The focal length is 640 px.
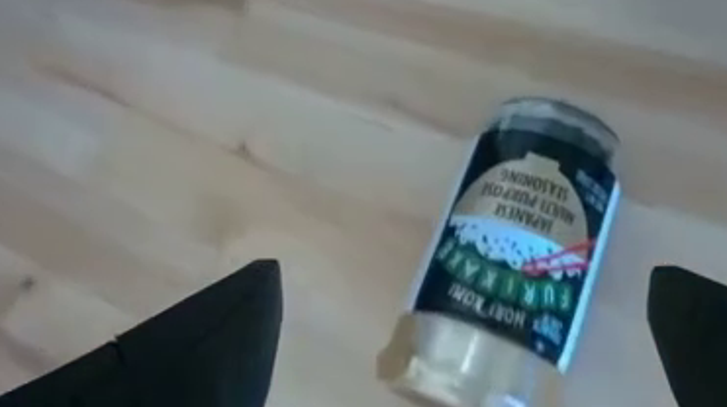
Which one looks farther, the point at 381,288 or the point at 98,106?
the point at 98,106

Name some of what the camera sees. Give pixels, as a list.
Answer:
- clear glossy spice jar [512,274]

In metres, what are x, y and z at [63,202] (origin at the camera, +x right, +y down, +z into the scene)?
(-0.151, -0.001, 0.331)

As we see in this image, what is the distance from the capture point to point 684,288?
0.093 m

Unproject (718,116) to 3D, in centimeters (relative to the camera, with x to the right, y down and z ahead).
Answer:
(15.2, -3.7, 25.9)

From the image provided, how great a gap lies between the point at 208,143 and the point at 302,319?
10.8cm

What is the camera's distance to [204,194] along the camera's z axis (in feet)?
1.018

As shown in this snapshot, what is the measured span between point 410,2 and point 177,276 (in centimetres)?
17.9

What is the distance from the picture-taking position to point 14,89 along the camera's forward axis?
376 mm

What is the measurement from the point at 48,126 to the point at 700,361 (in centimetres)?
35.2

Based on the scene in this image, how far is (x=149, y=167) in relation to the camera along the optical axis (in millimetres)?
326

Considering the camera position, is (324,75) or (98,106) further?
(98,106)

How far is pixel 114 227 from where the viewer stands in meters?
0.316

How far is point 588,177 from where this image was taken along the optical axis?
21.1 cm

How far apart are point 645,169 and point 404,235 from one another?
10.6 centimetres

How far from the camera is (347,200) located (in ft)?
0.949

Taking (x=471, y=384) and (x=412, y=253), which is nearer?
(x=471, y=384)

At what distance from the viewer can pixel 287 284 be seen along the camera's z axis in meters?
0.280
